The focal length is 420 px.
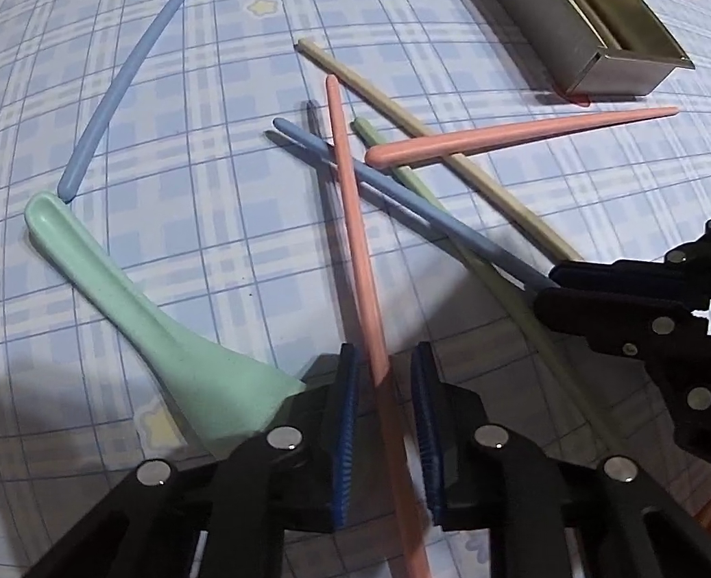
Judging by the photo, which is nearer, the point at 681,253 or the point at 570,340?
the point at 681,253

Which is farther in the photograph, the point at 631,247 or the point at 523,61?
the point at 523,61

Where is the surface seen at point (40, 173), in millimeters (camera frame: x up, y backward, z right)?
(44, -134, -132)

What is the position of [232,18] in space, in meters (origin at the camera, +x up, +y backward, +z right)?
(0.128, -0.168, -0.062)

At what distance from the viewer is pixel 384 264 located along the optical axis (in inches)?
5.72

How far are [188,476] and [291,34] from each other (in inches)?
7.16

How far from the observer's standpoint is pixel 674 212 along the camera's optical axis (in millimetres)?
176

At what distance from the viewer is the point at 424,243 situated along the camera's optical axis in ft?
0.49

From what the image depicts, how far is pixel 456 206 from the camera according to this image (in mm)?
156

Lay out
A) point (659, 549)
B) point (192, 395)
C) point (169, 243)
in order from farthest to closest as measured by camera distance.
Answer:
point (169, 243) > point (192, 395) > point (659, 549)

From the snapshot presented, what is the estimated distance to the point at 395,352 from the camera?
137 millimetres

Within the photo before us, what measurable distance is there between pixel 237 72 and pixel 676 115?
268 millimetres

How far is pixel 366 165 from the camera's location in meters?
0.15

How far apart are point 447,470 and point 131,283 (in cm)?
11.3

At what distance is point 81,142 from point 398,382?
0.496 feet

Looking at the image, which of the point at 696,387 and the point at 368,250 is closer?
the point at 696,387

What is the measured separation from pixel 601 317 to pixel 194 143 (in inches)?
6.20

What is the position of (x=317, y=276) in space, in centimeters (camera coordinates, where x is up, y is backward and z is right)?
(0.4, -14.1, -1.3)

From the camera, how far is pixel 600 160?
17.6 centimetres

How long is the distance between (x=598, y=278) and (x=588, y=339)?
0.02m

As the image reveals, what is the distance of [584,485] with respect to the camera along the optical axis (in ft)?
0.22

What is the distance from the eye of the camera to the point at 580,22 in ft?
0.49

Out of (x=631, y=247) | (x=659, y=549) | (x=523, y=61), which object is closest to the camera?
(x=659, y=549)
